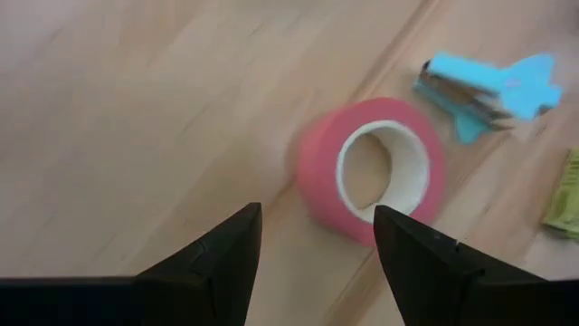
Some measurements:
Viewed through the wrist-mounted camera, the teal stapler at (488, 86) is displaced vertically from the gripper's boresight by 4 centimeters up.
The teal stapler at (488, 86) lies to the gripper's right.
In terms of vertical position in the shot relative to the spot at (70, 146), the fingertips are further down.
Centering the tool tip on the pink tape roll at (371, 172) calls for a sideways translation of 4 centimeters to the right.
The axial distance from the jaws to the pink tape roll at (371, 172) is 6 centimeters.
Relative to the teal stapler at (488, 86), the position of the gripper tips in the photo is lower.
